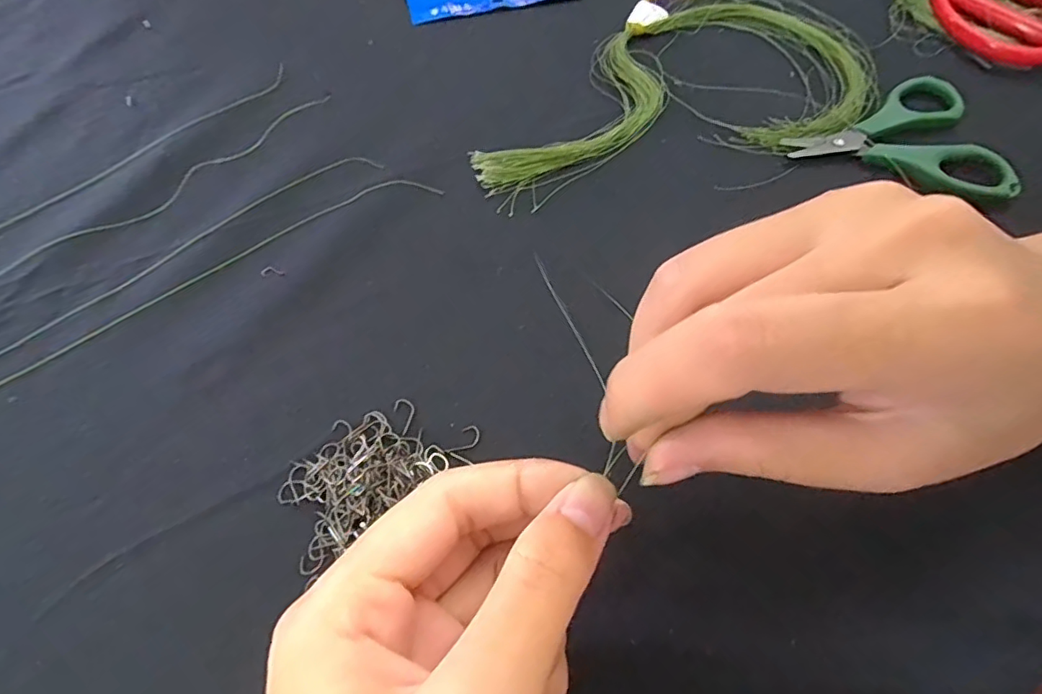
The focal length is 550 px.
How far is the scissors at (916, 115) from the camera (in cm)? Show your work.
Edge pixels: (783, 139), (1018, 195)
True size across the view ≈ 11.5 cm
Size in pixels = √((1018 − 783)² + (195 − 139)²) = 242 px
Depth = focal length × true size ÷ size in pixels = 550 × 11.5 ÷ 242 = 26.1 cm
